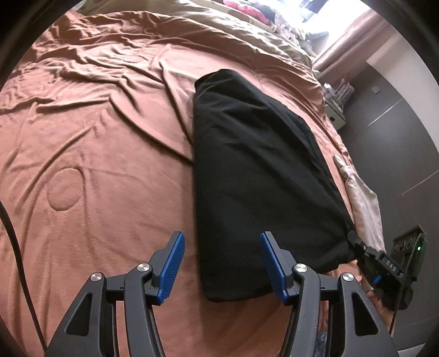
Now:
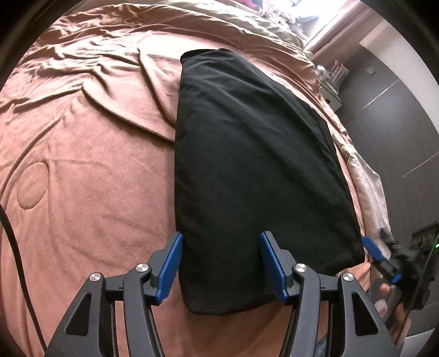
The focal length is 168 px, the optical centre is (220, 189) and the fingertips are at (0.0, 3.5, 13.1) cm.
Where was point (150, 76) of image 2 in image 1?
[174, 96]
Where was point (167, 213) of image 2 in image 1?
[193, 225]
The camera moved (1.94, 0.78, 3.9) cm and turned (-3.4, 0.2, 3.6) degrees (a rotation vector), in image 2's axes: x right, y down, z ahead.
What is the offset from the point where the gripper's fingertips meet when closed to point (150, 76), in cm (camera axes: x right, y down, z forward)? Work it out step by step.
Same point in image 1: (174, 96)
Lens distortion: too large to triangulate
Depth by eye ≈ 20.0 cm
Right of the camera ≈ -10.8 cm
Down from the camera ≈ -17.6 cm
From the fingertips = (right, down, depth) − fingertips = (-10.8, -17.6, 20.0) − (0.0, 3.5, 13.1) = (-10.8, -21.1, 6.9) cm
Between the fingers? no
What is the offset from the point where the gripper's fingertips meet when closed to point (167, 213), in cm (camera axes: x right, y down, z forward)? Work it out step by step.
Same point in image 1: (193, 225)
Lens distortion: small
Without the rotation = (193, 225) rotated by (3.4, -0.2, -3.6) degrees = (195, 216)
Shift in x = 195 − 167 = 28 px
Pixels from centre = 195 − 220 = -25 px
Depth = (focal length × move right − pixels from centre × move ahead) ÷ shift = (168 × 1.94 − (-25) × 3.9) ÷ 28 = (325.92 − (-97.5)) ÷ 28 = 423.42 ÷ 28 = 15.1 cm
Right of the camera ≈ -5.0 cm
Down from the camera ≈ 2.2 cm
From the fingertips = (right, down, depth) − fingertips = (-5.0, 2.2, 15.1) − (0.0, 3.5, 13.1) = (-5.0, -1.3, 2.0) cm
Between the fingers? no
